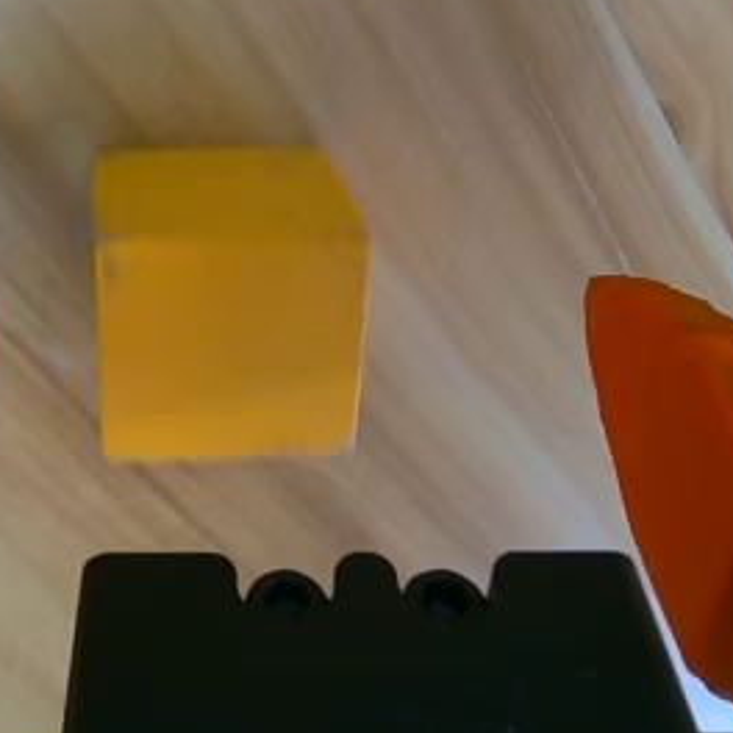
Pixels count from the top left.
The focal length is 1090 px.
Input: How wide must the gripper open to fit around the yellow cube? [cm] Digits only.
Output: 4.0
